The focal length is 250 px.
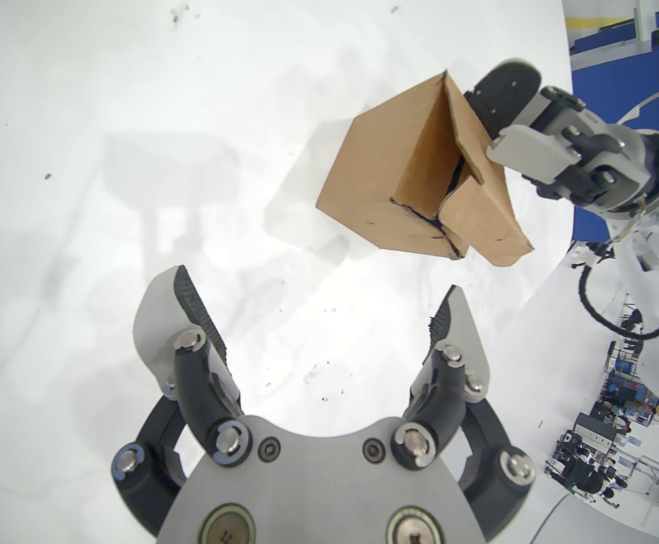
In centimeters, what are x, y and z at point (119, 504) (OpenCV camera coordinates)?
(-14.6, 16.4, 16.0)

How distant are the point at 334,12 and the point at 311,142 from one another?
97 millimetres

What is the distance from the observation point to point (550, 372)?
10.913ft

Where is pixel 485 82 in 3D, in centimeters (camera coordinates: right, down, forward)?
(10.4, -12.3, 14.5)

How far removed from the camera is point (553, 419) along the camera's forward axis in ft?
13.228

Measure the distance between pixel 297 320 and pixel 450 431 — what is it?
0.151 metres

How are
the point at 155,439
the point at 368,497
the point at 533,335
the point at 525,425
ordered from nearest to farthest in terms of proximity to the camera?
the point at 368,497 → the point at 155,439 → the point at 533,335 → the point at 525,425

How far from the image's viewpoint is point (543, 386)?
330.6cm

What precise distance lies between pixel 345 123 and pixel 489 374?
19.4 centimetres

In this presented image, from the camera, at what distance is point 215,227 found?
0.160m

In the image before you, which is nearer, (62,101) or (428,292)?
(62,101)

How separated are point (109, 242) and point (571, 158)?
0.266m

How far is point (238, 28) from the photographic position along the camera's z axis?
0.142m

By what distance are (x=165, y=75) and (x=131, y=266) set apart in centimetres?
11.0

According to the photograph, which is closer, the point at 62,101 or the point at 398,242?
the point at 62,101

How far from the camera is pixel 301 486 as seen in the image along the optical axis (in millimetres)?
52

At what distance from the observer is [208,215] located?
15.6cm

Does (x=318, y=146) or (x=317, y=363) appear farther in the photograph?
(x=317, y=363)

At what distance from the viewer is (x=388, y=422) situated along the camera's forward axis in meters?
0.061

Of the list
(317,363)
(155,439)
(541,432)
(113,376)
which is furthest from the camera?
(541,432)

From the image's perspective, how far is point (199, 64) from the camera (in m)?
0.137

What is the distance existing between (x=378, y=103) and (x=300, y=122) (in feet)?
0.257

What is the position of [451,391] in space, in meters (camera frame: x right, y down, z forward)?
(0.039, 0.034, 0.072)
